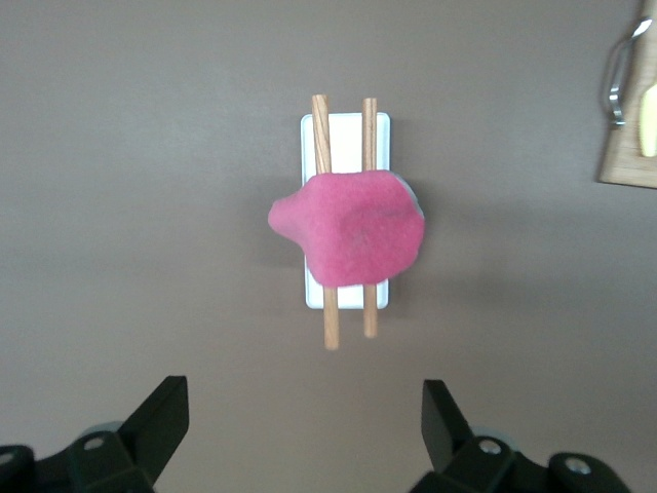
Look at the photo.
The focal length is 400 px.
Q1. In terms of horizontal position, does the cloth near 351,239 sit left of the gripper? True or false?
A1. false

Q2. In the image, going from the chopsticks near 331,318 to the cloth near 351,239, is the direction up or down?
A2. up

